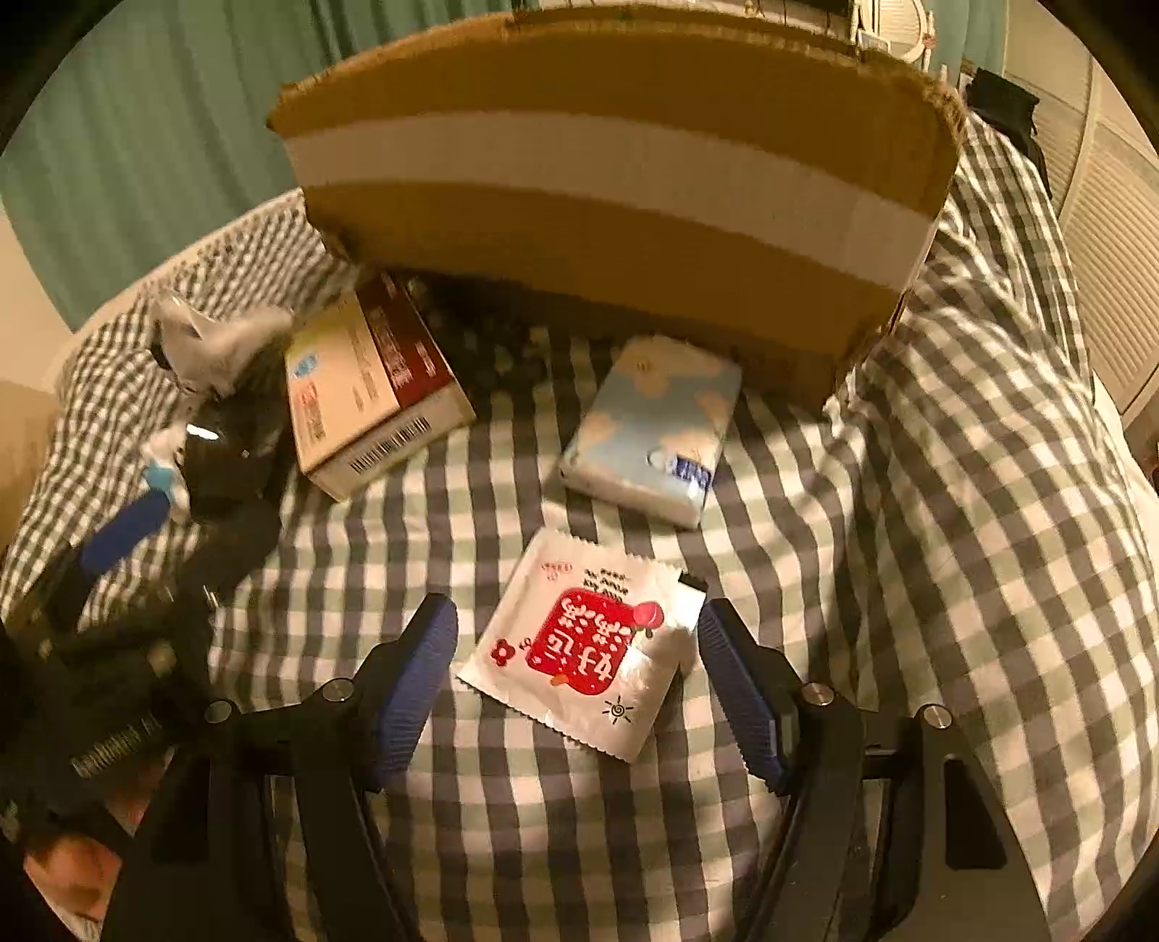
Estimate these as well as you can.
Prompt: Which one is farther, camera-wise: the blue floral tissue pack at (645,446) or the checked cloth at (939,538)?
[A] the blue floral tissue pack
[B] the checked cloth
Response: A

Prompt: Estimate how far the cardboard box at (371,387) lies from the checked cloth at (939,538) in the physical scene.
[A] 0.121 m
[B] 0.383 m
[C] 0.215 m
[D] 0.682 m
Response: C

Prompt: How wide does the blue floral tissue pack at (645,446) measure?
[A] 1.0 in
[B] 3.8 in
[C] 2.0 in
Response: C

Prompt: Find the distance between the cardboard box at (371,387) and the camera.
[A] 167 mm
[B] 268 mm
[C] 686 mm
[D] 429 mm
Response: A

